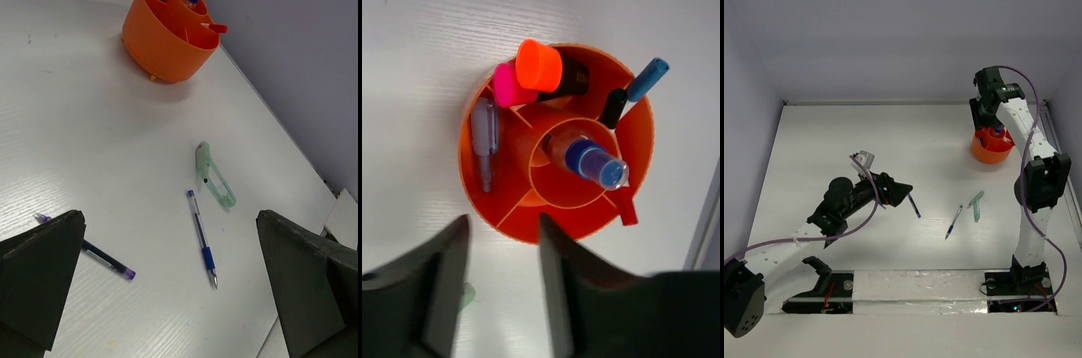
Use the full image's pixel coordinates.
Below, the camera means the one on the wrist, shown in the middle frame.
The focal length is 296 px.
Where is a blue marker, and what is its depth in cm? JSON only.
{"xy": [648, 79], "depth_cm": 19.6}
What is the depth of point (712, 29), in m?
0.312
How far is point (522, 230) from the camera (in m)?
0.249
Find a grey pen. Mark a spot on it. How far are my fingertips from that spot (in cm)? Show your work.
Where the fingertips would meet: pixel (503, 219), depth ≈ 14.9 cm
Grey pen: pixel (484, 142), depth ≈ 24.9 cm
Ahead = object depth − fingertip depth = 24.9 − 14.9 = 10.0 cm
Right of the fingertips ≈ -2.0 cm
Down from the fingertips ≈ -5.2 cm
Straight-line distance = √(ahead² + right² + down²) = √(10.0² + (-2.0)² + (-5.2)²) = 11.4 cm
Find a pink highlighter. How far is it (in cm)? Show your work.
Location: (509, 83)
Opposite edges: (510, 63), (518, 105)
Span in the image = √((518 − 510)² + (105 − 63)²) = 43 px
Real span ≈ 2.6 cm
Distance from the camera = focal length × real span ÷ span in the image = 296 × 2.6 ÷ 43 = 17.9 cm
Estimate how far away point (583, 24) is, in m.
0.281
